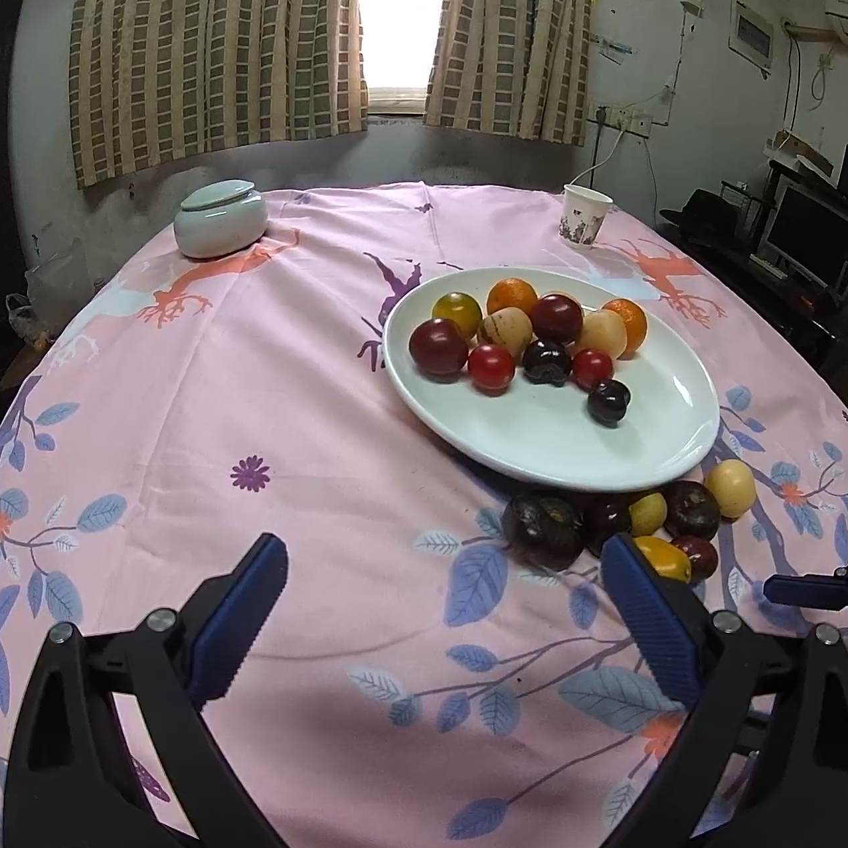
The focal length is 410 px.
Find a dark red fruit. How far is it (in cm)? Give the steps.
Location: (437, 346)
Opposite edges: (423, 323), (453, 374)
Apparent size = √((453 - 423)² + (374 - 323)²) = 59 px
Physical size ≈ 4.0 cm
Depth = focal length · physical size / apparent size = 410 · 4.0 / 59 = 27.8 cm
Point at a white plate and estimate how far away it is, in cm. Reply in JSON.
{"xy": [536, 433], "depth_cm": 25.7}
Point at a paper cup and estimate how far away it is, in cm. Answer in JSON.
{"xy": [584, 205], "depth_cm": 47.1}
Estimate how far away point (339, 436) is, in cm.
25.0
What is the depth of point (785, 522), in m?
0.213
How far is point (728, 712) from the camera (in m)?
0.040
